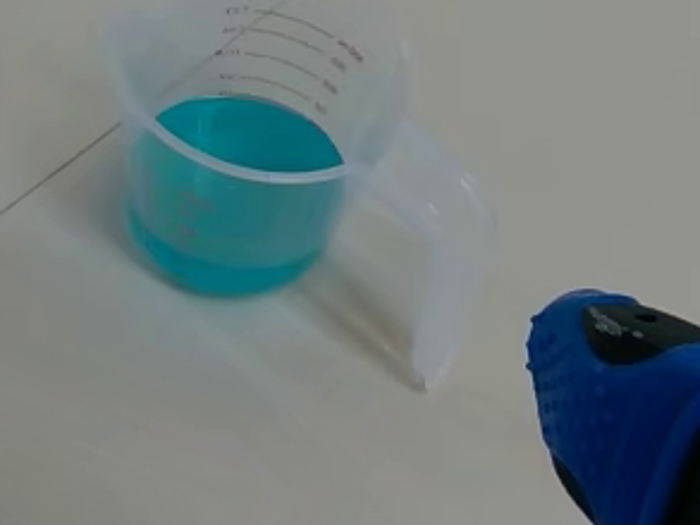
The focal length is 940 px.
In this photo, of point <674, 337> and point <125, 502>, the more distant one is point <125, 502>.
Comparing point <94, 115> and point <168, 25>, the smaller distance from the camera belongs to point <168, 25>.
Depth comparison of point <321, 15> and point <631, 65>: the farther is point <631, 65>.
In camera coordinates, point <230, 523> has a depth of 11 in.
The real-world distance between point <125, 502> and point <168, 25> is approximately 6 in.
